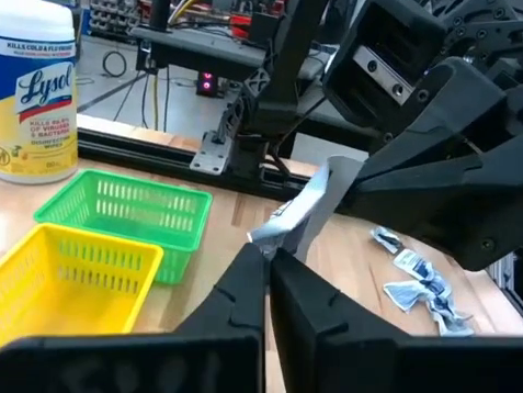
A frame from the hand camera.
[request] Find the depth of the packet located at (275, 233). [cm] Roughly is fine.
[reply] 10 centimeters or so.
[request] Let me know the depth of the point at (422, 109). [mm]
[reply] I'd say 158 millimeters.
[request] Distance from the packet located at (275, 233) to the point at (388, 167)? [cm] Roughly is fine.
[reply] It's about 5 centimeters.
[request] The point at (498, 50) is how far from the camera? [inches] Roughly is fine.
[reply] I'd estimate 8 inches.
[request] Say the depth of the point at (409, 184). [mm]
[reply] Approximately 116 millimeters.
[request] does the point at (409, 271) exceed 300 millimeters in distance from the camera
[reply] Yes.
